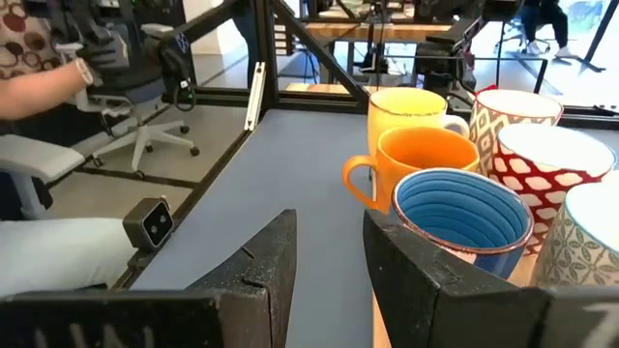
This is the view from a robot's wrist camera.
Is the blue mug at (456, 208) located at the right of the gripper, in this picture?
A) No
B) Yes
B
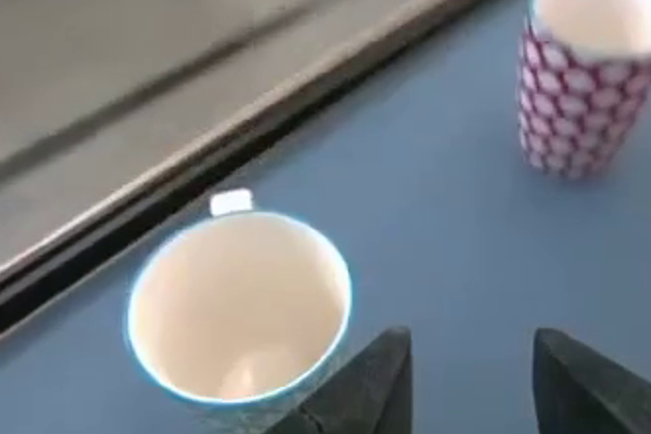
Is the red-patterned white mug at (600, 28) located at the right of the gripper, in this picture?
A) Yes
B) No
A
